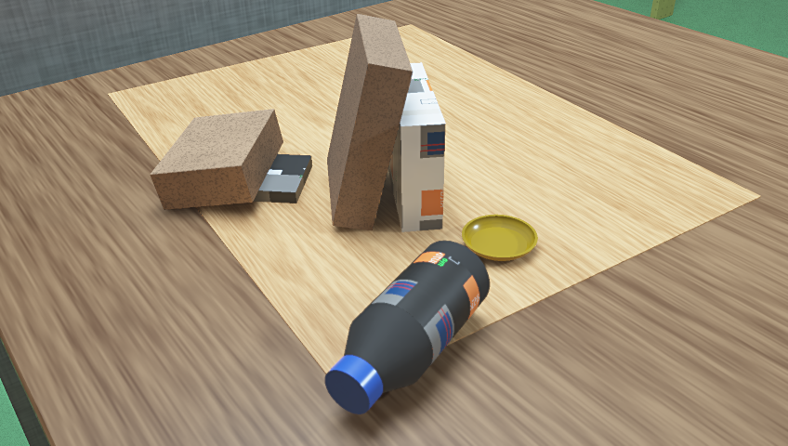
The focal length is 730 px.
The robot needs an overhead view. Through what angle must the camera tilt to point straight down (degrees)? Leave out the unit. 56
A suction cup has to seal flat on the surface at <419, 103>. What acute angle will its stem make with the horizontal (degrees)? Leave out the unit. 90
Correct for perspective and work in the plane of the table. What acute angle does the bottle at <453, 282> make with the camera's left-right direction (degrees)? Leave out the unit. 57
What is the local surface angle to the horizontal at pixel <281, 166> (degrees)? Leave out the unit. 0
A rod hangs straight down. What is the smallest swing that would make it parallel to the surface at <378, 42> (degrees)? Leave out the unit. 76
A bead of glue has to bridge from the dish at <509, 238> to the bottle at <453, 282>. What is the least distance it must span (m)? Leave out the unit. 0.049
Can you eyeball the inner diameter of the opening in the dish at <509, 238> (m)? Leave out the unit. 0.052
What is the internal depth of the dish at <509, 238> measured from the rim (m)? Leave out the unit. 0.007
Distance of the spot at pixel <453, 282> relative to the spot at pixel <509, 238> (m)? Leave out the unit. 0.127
